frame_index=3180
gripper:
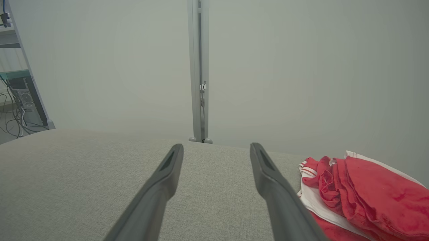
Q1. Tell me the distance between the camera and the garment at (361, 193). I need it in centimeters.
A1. about 20.7 cm

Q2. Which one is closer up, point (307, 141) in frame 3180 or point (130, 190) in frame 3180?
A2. point (130, 190) in frame 3180

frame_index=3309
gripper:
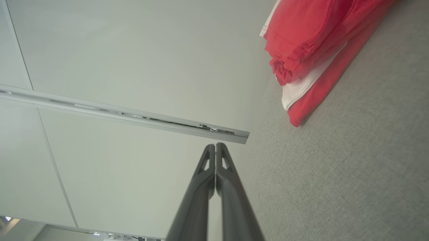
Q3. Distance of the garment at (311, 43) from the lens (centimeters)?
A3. about 16.9 cm

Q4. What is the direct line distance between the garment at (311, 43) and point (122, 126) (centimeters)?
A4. about 76.7 cm

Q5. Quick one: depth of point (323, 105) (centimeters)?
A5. about 19.6 cm

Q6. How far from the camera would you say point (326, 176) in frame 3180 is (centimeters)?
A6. about 26.7 cm

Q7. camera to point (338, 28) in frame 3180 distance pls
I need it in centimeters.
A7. about 47.0 cm

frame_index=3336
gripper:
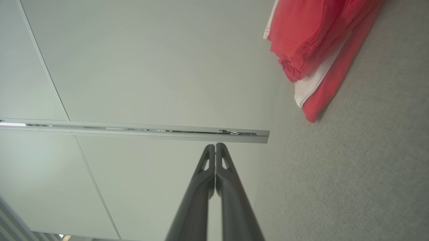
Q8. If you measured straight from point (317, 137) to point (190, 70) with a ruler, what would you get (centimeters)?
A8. about 52.7 cm

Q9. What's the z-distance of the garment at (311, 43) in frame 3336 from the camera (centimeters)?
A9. about 17.1 cm

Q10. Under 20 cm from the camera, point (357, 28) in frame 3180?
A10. no

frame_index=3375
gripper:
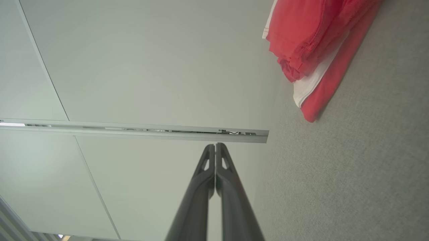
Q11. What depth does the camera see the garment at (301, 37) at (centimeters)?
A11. about 18.7 cm

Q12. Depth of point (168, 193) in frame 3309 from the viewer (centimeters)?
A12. about 91.5 cm

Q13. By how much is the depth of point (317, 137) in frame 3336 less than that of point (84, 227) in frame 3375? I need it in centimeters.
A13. 92.1 cm

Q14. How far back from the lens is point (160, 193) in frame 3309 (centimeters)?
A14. about 91.5 cm

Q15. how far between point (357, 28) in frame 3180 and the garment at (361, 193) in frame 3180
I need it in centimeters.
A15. about 49.4 cm

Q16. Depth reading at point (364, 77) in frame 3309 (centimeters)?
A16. about 15.6 cm

